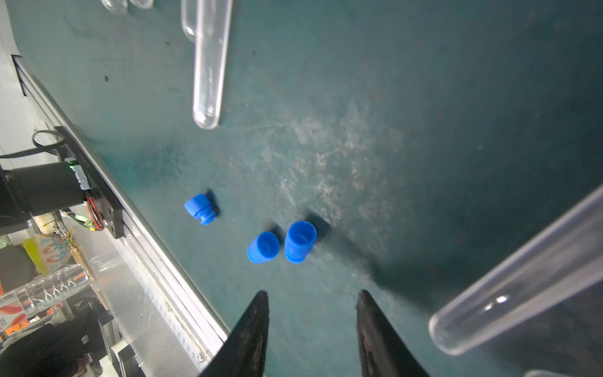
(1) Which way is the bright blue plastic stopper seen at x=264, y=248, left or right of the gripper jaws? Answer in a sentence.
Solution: The lateral correction needed for the bright blue plastic stopper seen at x=264, y=248 is to the left.
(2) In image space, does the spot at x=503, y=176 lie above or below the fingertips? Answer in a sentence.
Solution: The spot at x=503, y=176 appears above the fingertips in the image.
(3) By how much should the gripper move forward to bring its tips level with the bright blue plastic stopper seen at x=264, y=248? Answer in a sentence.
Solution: Along the gripper's pointing direction, the bright blue plastic stopper seen at x=264, y=248 lies ahead of the fingertips by 0.033 meters.
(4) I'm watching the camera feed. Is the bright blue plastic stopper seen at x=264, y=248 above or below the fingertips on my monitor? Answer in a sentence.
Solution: The bright blue plastic stopper seen at x=264, y=248 appears above the fingertips in the photo.
